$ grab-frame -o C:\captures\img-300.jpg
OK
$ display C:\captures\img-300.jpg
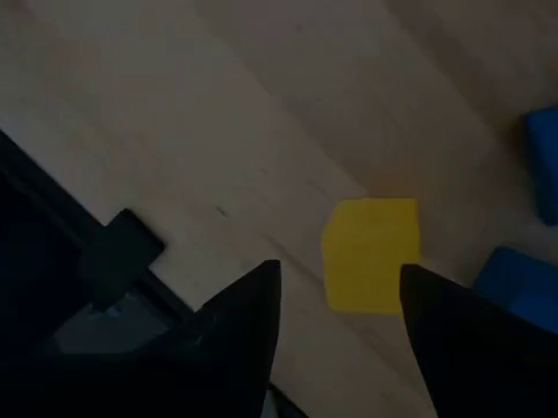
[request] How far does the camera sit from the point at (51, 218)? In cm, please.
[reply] That's 20cm.
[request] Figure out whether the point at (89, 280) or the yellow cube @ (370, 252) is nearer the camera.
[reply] The yellow cube @ (370, 252) is closest.
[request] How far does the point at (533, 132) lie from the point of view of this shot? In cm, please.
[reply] The camera is 11cm from the point at (533, 132).
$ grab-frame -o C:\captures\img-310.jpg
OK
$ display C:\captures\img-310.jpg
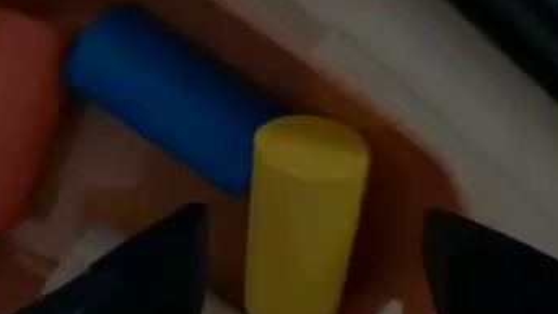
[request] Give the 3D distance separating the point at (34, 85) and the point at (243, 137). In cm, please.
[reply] That's roughly 6cm.
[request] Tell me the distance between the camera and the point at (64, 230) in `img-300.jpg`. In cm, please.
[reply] 20cm.
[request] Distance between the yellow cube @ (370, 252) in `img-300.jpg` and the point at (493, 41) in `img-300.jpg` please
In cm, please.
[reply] Just about 8cm.
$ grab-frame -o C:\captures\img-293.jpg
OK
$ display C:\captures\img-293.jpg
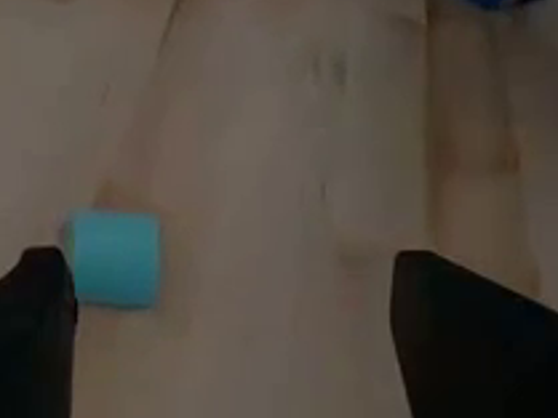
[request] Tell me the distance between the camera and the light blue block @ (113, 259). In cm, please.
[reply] I'd estimate 29cm.
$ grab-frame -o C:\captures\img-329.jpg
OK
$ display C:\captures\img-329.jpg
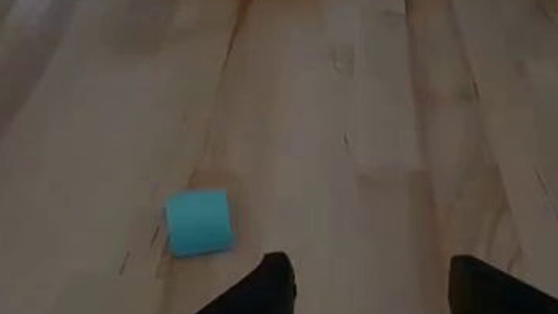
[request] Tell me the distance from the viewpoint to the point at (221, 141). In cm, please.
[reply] 32cm from the camera.
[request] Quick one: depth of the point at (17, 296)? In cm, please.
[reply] About 24cm from the camera.
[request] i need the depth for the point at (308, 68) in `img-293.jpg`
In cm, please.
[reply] 43cm or so.
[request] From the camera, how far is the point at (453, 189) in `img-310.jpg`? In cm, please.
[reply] Its depth is about 13cm.
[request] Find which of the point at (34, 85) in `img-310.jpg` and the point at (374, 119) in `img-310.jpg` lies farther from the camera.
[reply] Probably the point at (34, 85) in `img-310.jpg`.
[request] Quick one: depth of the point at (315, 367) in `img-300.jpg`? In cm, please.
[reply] Roughly 18cm.
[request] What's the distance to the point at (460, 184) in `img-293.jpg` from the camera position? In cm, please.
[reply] Its depth is about 41cm.
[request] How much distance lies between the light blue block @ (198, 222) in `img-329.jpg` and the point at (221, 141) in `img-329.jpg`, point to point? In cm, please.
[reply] Roughly 8cm in a straight line.
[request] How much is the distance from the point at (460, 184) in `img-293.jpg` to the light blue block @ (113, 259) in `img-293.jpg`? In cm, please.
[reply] About 18cm apart.
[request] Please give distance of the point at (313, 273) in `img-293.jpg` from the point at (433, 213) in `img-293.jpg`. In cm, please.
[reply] It's about 8cm.
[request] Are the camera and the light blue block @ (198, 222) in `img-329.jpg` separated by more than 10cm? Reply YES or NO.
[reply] YES
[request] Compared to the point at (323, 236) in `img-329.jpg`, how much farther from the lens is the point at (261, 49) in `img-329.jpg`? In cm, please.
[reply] Estimated 12cm.
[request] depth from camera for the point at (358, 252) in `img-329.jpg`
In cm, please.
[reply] It's roughly 26cm from the lens.
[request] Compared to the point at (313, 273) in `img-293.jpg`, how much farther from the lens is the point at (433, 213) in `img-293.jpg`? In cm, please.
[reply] The point at (433, 213) in `img-293.jpg` is 5cm farther back.
